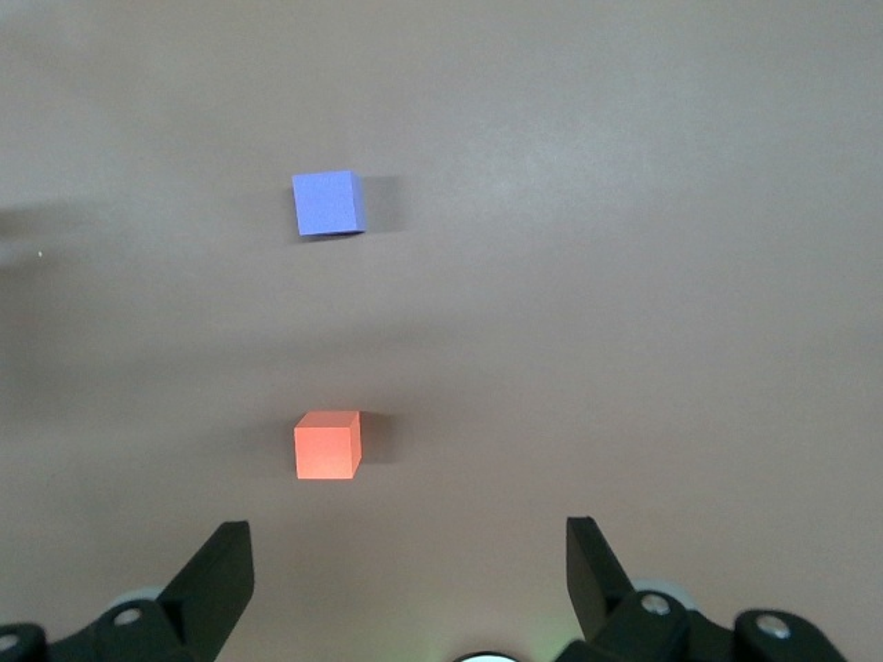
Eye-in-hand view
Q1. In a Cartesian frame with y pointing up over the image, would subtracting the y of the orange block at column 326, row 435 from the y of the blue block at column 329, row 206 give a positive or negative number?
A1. Positive

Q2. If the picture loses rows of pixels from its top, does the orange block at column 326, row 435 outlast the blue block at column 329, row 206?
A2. Yes

